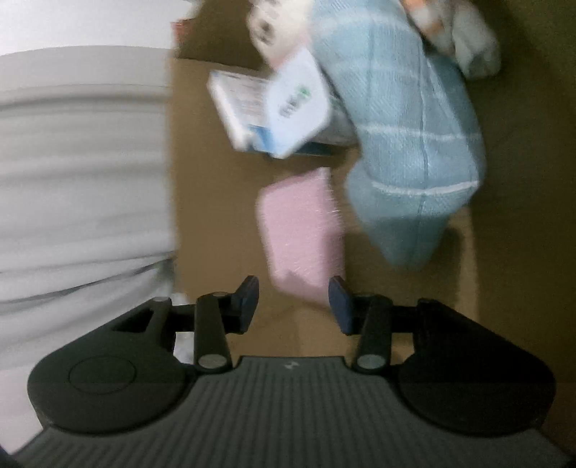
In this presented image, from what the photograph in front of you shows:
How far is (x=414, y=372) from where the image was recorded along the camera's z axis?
0.051 metres

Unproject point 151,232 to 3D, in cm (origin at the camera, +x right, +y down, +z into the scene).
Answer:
(-68.1, 3.7, 117.5)

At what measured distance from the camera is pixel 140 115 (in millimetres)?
1200

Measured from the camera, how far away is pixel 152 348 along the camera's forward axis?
57 mm

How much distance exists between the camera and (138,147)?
3.885 feet

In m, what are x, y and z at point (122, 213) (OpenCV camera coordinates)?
(-0.812, -0.054, 1.113)

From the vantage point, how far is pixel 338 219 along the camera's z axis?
0.229 m

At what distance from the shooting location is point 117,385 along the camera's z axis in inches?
1.67

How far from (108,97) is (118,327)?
1548mm

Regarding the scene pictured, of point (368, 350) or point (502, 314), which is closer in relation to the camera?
point (368, 350)

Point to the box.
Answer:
(202, 202)

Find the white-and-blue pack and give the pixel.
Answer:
[243, 107]

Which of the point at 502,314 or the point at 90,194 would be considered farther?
the point at 90,194

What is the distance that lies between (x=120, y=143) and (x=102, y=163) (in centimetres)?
13.4

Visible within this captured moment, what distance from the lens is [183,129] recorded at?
0.991 feet

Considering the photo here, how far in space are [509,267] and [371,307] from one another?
0.329 feet

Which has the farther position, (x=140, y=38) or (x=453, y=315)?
(x=140, y=38)

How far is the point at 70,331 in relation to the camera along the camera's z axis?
87.5cm

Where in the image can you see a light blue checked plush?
(410, 151)

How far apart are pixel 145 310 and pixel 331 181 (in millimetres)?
184
